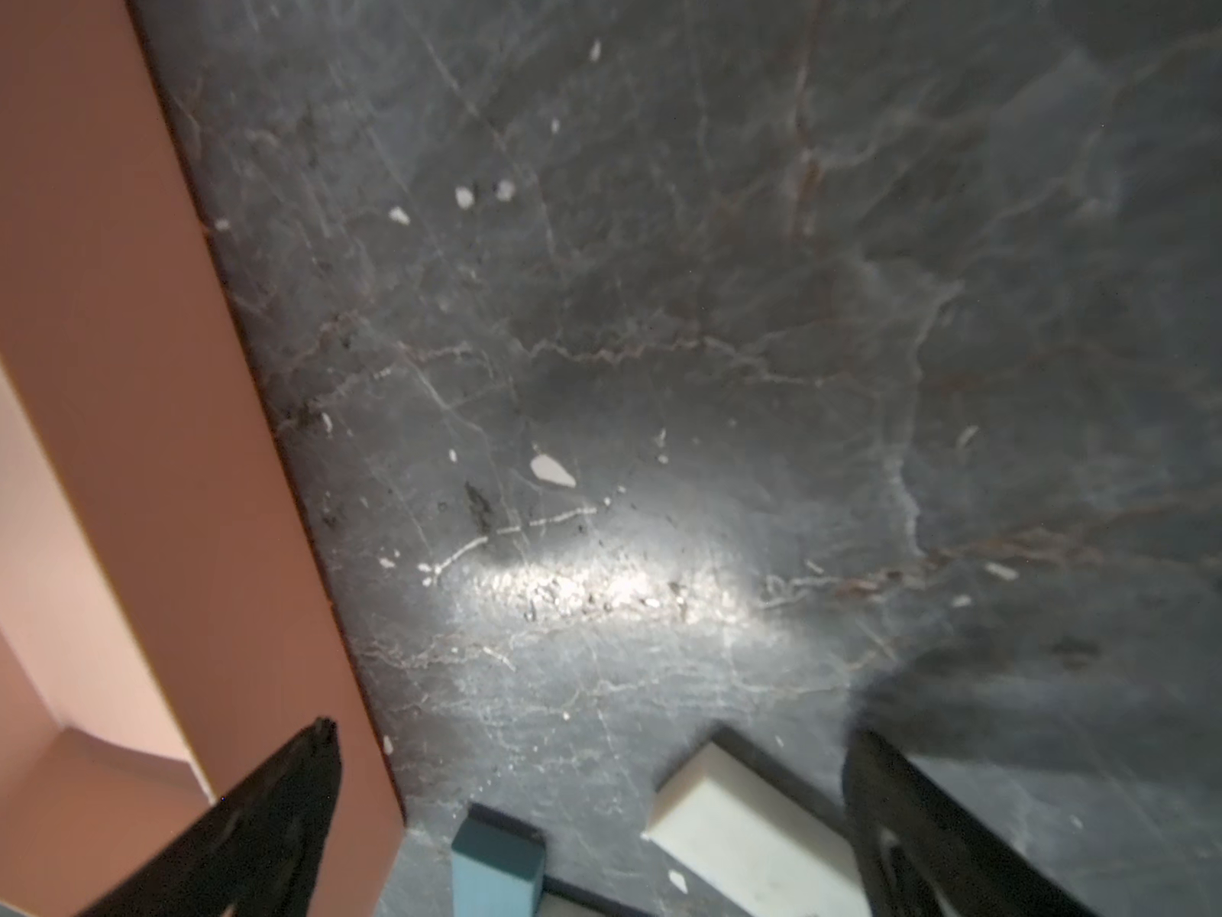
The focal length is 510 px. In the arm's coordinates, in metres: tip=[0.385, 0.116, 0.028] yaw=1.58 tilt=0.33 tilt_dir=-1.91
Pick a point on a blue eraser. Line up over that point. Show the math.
Blue eraser: at (498, 861)
Going straight down, the gripper lands at: (628, 677)
Offset right in the image ≈ -0.033 m
Offset up in the image ≈ -0.062 m
Image right, in the arm's axes = (cos(yaw), sin(yaw)) = (cos(1.58), sin(1.58)) = (-0.009, 1.000)
Image up, in the arm's axes = (-sin(yaw), cos(yaw)) = (-1.000, -0.009)
Move = offset right × image right + offset up × image up = -0.033 × (-0.009, 1.000) + (-0.062) × (-1.000, -0.009) = (0.062, -0.032) m
Target = tip + move = (0.385, 0.116) + (0.062, -0.032) = (0.447, 0.084) m
Length of the move = √(0.062² + (-0.032)²) = 0.070 m
Lined up to begin with (within 0.02 m)? 0.070 ≥ 0.02, so no
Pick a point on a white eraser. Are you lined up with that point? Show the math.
White eraser: at (727, 823)
Going straight down, the gripper lands at: (628, 677)
Offset right in the image ≈ 0.024 m
Offset up in the image ≈ -0.025 m
Image right, in the arm's axes = (cos(yaw), sin(yaw)) = (cos(1.58), sin(1.58)) = (-0.009, 1.000)
Image up, in the arm's axes = (-sin(yaw), cos(yaw)) = (-1.000, -0.009)
Move = offset right × image right + offset up × image up = 0.024 × (-0.009, 1.000) + (-0.025) × (-1.000, -0.009) = (0.025, 0.024) m
Target = tip + move = (0.385, 0.116) + (0.025, 0.024) = (0.410, 0.140) m
Length of the move = √(0.025² + 0.024²) = 0.035 m
Lined up (within 0.02 m)? 0.035 ≥ 0.02, so no
